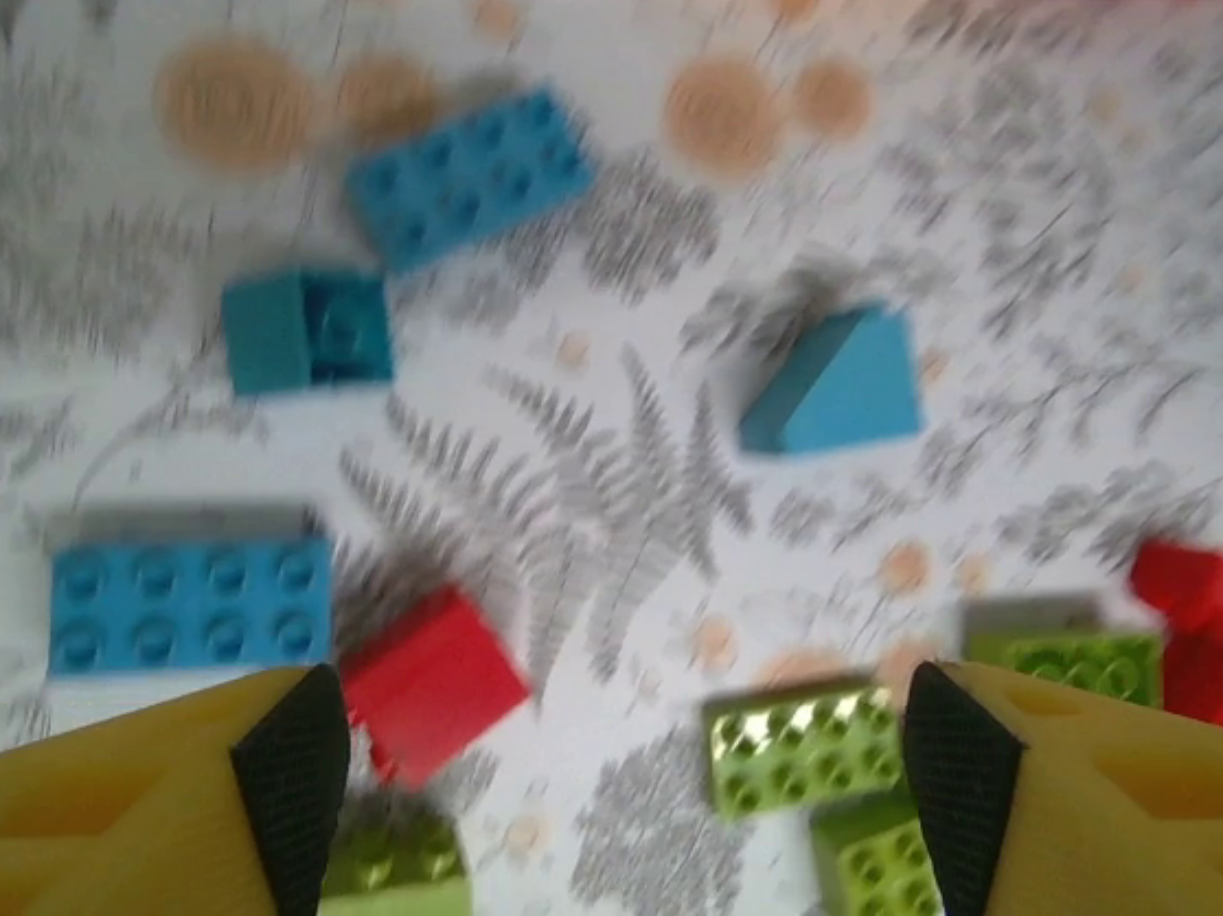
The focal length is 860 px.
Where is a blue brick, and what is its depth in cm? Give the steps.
Position in the image: (136, 608)
Edges: (187, 542), (191, 667)
Span in the image = √((191 - 187)² + (667 - 542)²) = 125 px
Actual span ≈ 3.0 cm
Distance = focal length · actual span / span in the image = 860 · 3.0 / 125 = 20.6 cm
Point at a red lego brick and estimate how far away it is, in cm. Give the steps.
Position in the image: (435, 680)
Edges: (368, 734), (495, 636)
Span in the image = √((495 - 368)² + (734 - 636)²) = 160 px
Actual span ≈ 3.9 cm
Distance = focal length · actual span / span in the image = 860 · 3.9 / 160 = 21.0 cm
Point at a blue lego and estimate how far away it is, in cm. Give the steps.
Position in the image: (503, 165)
Edges: (362, 224), (576, 136)
Span in the image = √((576 - 362)² + (224 - 136)²) = 231 px
Actual span ≈ 6.5 cm
Distance = focal length · actual span / span in the image = 860 · 6.5 / 231 = 24.2 cm
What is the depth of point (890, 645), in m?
0.287
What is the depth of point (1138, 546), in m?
0.319
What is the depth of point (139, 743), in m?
0.072
